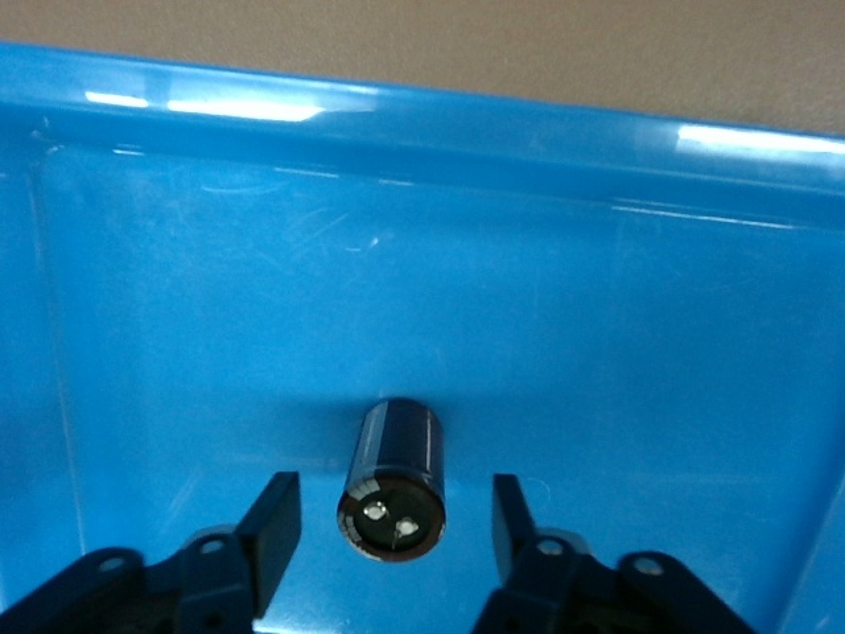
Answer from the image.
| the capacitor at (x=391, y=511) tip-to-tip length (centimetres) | 5.2 |
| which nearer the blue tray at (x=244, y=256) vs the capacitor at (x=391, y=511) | capacitor |
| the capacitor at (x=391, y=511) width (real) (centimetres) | 2.7 |
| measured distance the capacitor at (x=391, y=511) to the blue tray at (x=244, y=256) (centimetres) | 9.1 |
